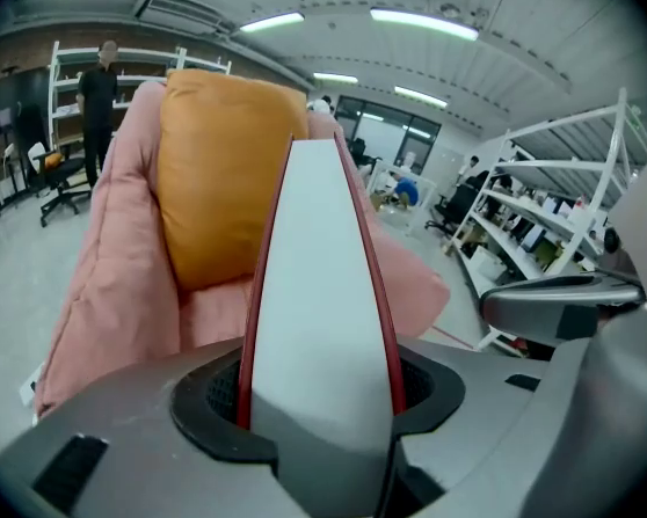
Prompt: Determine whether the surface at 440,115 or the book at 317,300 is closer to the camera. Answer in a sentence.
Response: Comparing how far the surface at 440,115 and the book at 317,300 are from the camera, the nearer is the book at 317,300.

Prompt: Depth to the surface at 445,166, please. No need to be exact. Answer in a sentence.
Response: By my estimate, the surface at 445,166 is 4.1 meters from the camera.

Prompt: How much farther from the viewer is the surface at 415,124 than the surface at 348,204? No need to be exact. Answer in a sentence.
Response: The range offset of the surface at 415,124 beyond the surface at 348,204 is 3.9 meters.

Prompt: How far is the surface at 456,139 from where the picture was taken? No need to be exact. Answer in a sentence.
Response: The surface at 456,139 lies at roughly 3.7 meters from the camera.

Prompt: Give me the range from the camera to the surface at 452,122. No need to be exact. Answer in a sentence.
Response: The range from the camera to the surface at 452,122 is 3.5 meters.

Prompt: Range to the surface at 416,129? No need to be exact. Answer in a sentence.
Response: The surface at 416,129 is at a depth of 4.0 meters.

